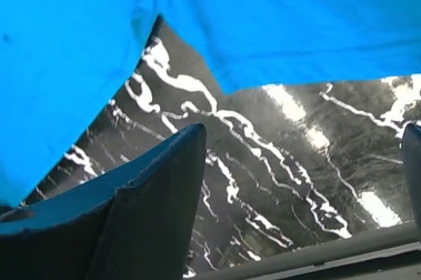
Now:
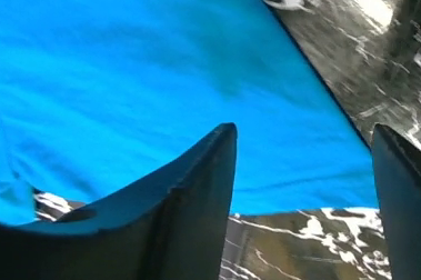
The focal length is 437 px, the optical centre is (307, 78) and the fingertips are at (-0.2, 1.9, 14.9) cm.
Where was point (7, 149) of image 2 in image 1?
out of view
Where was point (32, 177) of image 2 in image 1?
[168, 8]
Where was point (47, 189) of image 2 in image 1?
[175, 25]
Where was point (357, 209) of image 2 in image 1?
out of view
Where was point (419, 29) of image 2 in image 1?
out of view
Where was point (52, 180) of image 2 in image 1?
[185, 14]
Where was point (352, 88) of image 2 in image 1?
out of view
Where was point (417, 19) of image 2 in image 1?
out of view
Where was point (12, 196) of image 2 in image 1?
[139, 28]
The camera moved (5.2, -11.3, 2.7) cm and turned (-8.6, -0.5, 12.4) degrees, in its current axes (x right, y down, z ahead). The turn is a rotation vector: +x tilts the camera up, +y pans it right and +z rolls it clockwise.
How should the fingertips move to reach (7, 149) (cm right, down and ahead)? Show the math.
Same point in image 1: out of view, so can't triangulate
Depth ≈ 21.6 cm
Right of the camera ≈ -15.1 cm
Down from the camera ≈ 3.6 cm
From the fingertips = (right, down, depth) − fingertips = (-15.1, 3.6, 21.6) − (-0.2, 1.9, 14.9) = (-14.9, 1.7, 6.7) cm
Between the fingers? no
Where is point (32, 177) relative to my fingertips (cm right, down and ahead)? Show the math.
Same point in image 1: (168, 8)
Lens distortion: small
Corrected for the turn = (168, 8) rotated by (8.6, 0.5, -12.4) degrees = (149, -28)
Disparity in y = -28 − 177 = -205 px
Pixels from centre = -28 − 78 = -106 px
Depth = (focal length × move down − pixels from centre × move ahead) / disparity = (437 × (-11.3) − (-106) × 2.7) / (-205) = (-4938.1 − (-286.2)) / (-205) = -4651.9 / (-205) = 22.7 cm
Right of the camera ≈ -14.5 cm
Down from the camera ≈ 5.2 cm
From the fingertips = (right, down, depth) − fingertips = (-14.5, 5.2, 22.7) − (-0.2, 1.9, 14.9) = (-14.3, 3.3, 7.8) cm
Between the fingers? no
